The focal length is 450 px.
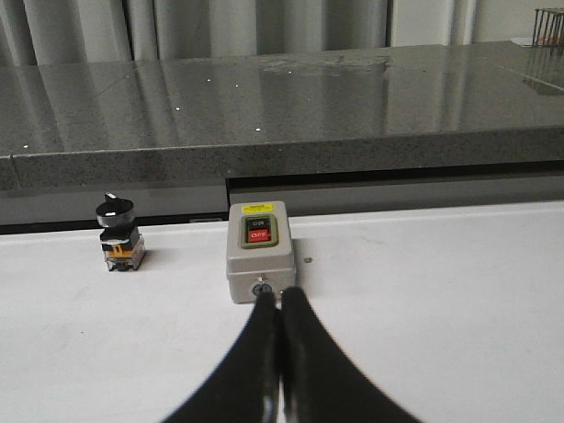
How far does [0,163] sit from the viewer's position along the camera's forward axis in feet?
1.58

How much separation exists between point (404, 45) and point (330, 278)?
31.54 inches

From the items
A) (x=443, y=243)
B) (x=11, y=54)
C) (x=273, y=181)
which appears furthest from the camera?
(x=11, y=54)

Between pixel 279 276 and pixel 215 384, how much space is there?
1.032 ft

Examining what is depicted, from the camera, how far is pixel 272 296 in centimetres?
11.0

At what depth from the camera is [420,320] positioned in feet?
1.22

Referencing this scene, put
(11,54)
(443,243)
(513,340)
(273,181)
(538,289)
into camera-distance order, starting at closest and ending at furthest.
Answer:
(513,340), (538,289), (443,243), (273,181), (11,54)

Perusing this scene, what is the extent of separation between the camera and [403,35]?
3.406 feet

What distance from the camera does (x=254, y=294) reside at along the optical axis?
394 mm

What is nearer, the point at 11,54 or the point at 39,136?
the point at 39,136

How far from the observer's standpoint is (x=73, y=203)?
0.52 m

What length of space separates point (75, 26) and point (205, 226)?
30.05 inches

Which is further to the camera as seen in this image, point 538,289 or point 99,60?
point 99,60

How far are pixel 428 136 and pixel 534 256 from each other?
0.16 meters

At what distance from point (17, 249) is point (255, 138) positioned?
0.940ft

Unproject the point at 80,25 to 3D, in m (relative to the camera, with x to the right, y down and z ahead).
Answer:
(-0.454, -0.419, 1.012)

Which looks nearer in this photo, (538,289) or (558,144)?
(538,289)

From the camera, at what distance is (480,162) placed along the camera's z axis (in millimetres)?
502

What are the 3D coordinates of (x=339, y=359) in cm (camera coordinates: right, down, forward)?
(1.0, 2.6, 8.1)

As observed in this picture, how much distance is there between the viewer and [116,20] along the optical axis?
3.218 feet

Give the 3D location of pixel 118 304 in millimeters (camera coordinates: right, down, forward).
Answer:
(-145, 83, 405)

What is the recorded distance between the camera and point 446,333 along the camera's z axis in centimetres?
35.8

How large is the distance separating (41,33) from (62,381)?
3.018ft
